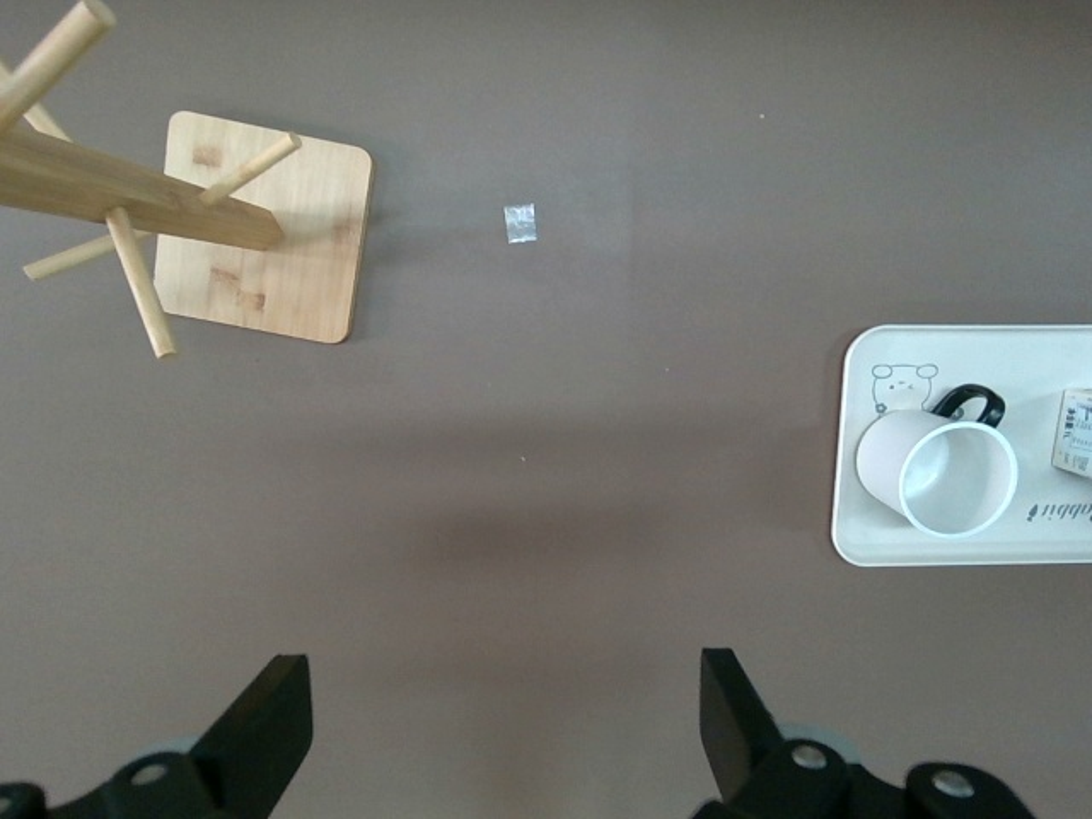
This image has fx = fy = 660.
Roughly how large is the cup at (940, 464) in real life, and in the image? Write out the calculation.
Real span ≈ 10.6 cm
Edges: (921, 412), (968, 536)
Apparent span = √((968 − 921)² + (536 − 412)²) = 133 px
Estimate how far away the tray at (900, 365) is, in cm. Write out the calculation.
Real span ≈ 21.9 cm
Edges: (961, 326), (961, 563)
Apparent span = 563 − 326 = 237 px
Distance = focal length × real span / apparent span = 660 × 21.9 / 237 = 61.0 cm
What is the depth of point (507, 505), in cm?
58.8
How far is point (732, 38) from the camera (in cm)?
52.7
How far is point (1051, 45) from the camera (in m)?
0.535
